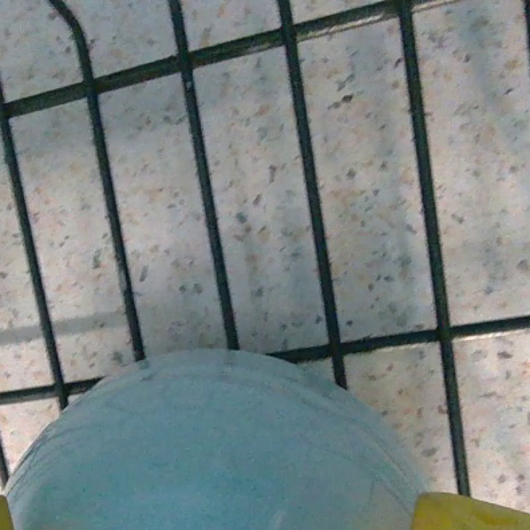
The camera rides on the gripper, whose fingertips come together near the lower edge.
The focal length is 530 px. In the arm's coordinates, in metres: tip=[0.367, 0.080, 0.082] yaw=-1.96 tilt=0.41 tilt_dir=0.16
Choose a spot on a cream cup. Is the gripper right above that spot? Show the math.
Cream cup: pixel (201, 443)
Spot straight below the gripper: (210, 521)
Offset right in the picture ≈ -0.003 m
Offset up in the picture ≈ 0.013 m
Picture right, in the arm's axes = (cos(yaw), sin(yaw)) = (cos(-1.96), sin(-1.96)) = (-0.379, -0.925)
Picture up, in the arm's axes = (-sin(yaw), cos(yaw)) = (0.925, -0.379)
Move = offset right × picture right + offset up × picture up = -0.003 × (-0.379, -0.925) + 0.013 × (0.925, -0.379) = (0.013, -0.002) m
Goal = tip + move = (0.367, 0.080) + (0.013, -0.002) = (0.380, 0.078) m
Distance to move = √(0.013² + (-0.002)²) = 0.013 m
Lined up (within 0.02 m)? 0.013 < 0.02, so yes
